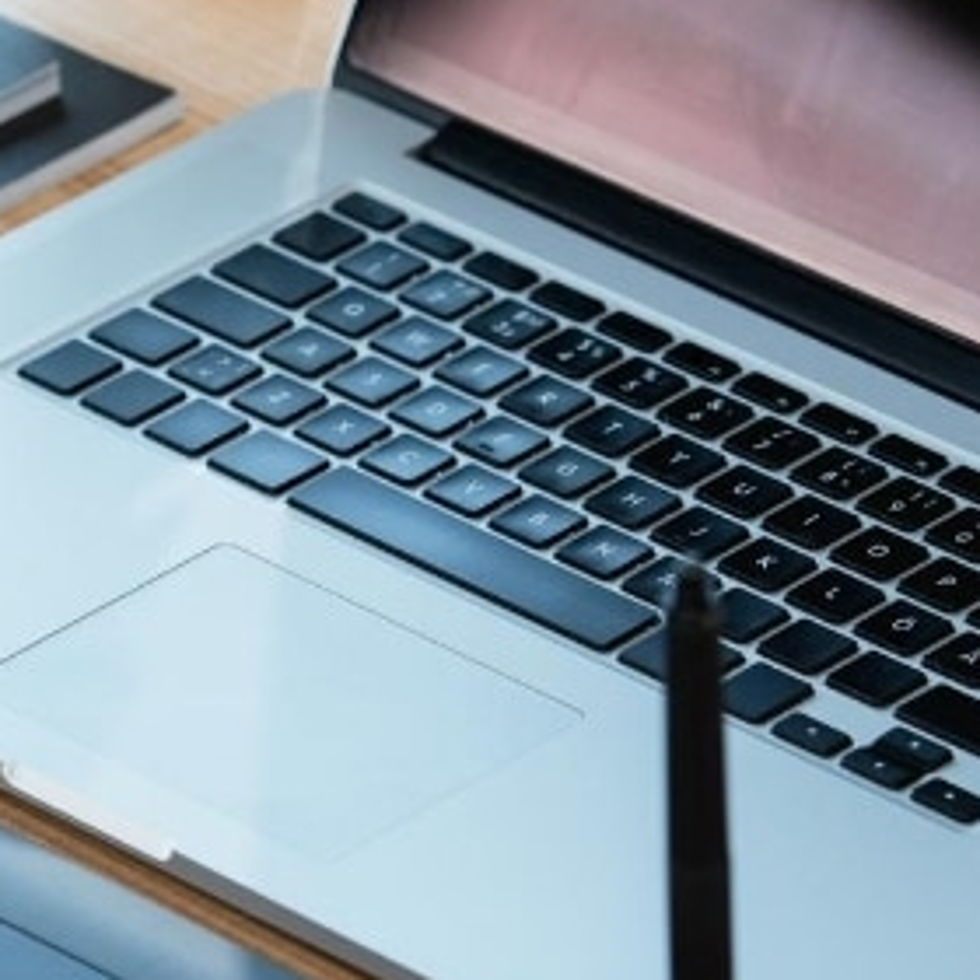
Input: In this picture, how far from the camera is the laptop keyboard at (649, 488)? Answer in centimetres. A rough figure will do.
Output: 160 cm
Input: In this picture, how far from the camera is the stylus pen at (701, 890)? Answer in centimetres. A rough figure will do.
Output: 137 cm
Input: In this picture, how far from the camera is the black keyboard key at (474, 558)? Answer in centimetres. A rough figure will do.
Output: 158 cm
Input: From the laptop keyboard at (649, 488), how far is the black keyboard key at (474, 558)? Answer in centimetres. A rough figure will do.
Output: 4 cm
